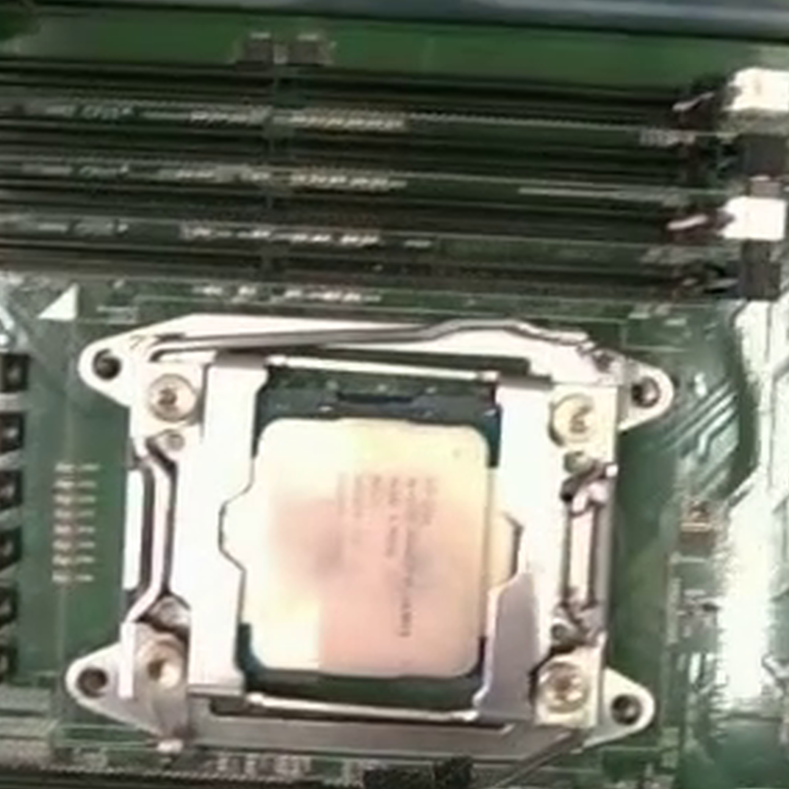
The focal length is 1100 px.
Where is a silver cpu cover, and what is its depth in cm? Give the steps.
Location: (336, 552)
Endpoints: (126, 524), (608, 546)
Apparent span = sqrt((608 - 126)^2 + (546 - 524)^2) = 483 px
True span: about 8.2 cm
Distance from the camera = focal length * true span / apparent span = 1100 * 8.2 / 483 = 18.7 cm
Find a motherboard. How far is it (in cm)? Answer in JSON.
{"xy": [51, 436], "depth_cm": 19.2}
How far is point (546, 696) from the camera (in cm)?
18.7
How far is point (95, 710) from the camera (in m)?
0.193
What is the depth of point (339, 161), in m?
0.189
